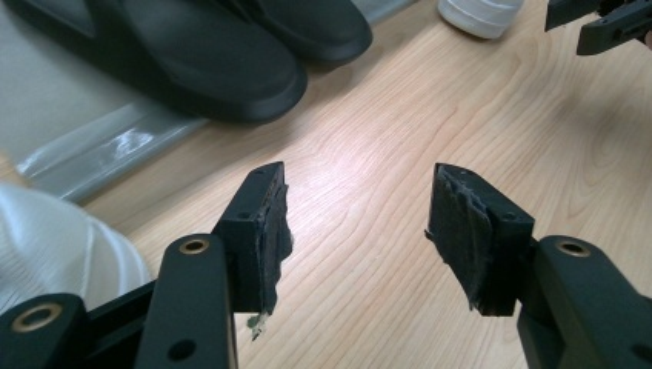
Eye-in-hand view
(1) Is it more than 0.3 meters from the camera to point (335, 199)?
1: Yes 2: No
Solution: 2
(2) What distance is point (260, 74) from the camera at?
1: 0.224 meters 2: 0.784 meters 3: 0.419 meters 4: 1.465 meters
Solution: 1
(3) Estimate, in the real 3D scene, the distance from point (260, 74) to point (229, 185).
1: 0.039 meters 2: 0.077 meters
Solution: 2
